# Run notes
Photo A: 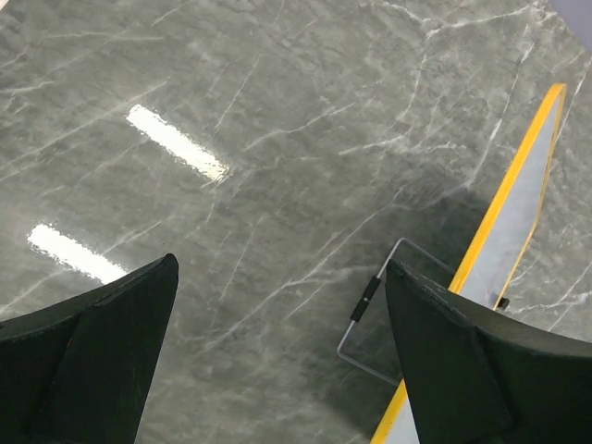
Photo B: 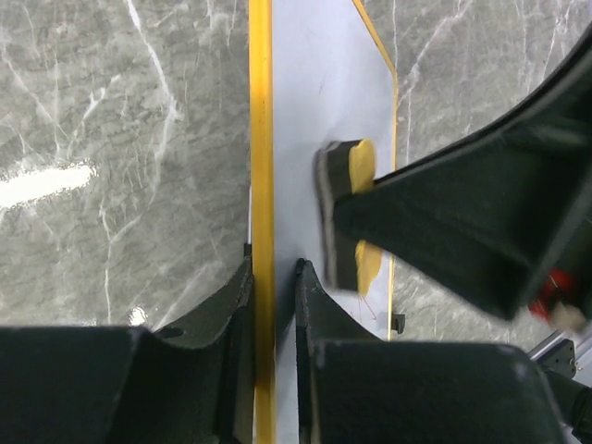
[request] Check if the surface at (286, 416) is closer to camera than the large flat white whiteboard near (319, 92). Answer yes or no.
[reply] yes
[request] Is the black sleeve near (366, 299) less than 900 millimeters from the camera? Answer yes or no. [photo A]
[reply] yes
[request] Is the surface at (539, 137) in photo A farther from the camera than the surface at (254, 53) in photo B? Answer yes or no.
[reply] yes
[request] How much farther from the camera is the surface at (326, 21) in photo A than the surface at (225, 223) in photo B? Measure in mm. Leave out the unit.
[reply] 60
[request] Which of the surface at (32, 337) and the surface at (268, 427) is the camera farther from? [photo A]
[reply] surface at (268, 427)
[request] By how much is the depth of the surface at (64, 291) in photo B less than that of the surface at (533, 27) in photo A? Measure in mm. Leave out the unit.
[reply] 191
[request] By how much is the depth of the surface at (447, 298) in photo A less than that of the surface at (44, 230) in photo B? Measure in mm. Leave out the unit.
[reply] 157
